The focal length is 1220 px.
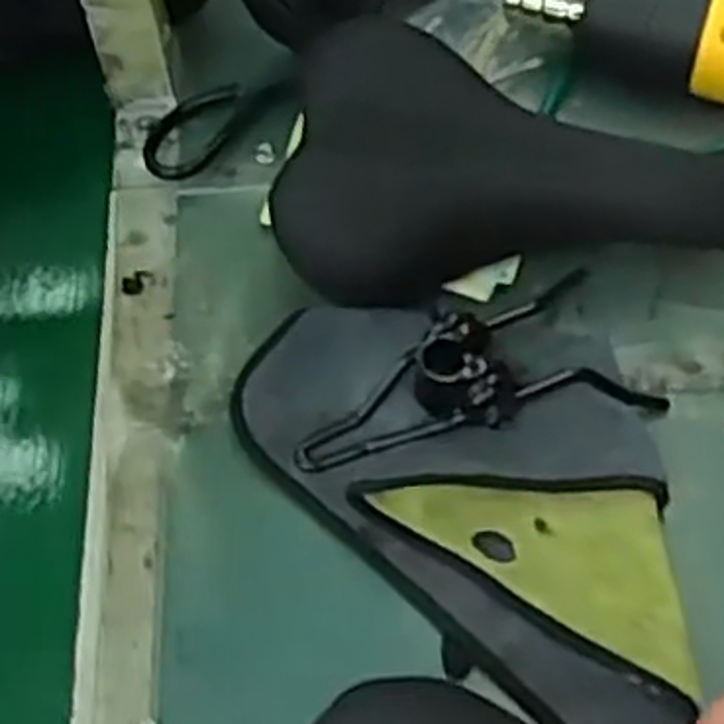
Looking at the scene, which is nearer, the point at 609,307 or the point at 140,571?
the point at 140,571

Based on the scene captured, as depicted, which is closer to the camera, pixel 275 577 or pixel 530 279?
pixel 275 577

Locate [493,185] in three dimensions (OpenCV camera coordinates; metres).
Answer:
(0.069, -0.093, 0.639)

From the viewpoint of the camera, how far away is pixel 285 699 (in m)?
0.585

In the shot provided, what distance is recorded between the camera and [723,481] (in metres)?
0.626

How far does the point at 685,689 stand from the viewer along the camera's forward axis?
1.868 ft

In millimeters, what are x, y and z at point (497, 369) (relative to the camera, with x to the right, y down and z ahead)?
(67, 3, 612)

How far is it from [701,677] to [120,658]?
269 millimetres

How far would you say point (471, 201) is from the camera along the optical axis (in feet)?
2.110

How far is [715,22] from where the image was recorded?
0.686m

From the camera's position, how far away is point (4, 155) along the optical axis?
0.780 metres

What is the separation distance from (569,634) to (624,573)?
40 mm

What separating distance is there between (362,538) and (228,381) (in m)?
0.116

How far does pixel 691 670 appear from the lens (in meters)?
0.573

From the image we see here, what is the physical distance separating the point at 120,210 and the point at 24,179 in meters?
0.110

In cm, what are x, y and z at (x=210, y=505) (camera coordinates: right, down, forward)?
(-7.7, 7.2, 62.4)

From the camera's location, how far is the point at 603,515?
0.600 meters

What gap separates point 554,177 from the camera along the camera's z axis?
0.639 m

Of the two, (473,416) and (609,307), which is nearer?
(473,416)

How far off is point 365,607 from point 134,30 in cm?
35.9

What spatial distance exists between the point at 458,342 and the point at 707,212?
0.160 meters
